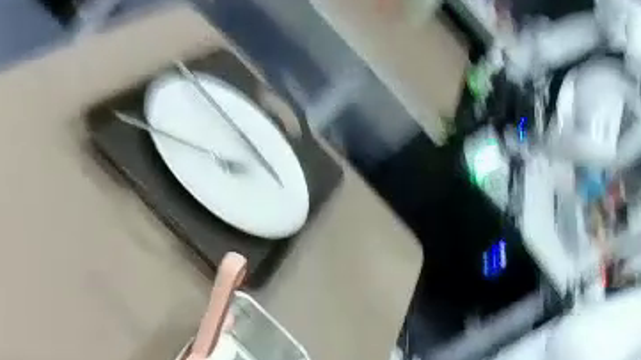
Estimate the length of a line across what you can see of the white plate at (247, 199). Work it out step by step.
Physical size ≈ 26.7 cm
Edges: (154, 81), (301, 227)
Apparent size = √((301 - 154)² + (227 - 81)²) = 207 px
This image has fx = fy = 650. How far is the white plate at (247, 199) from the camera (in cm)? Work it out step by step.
Distance = focal length · physical size / apparent size = 650 · 26.7 / 207 = 83.8 cm
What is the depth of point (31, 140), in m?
0.65
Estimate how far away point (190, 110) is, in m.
0.83
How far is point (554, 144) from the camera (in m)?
1.06
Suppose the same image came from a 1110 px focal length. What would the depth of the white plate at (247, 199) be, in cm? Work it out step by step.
Distance = focal length · physical size / apparent size = 1110 · 26.7 / 207 = 143.2 cm
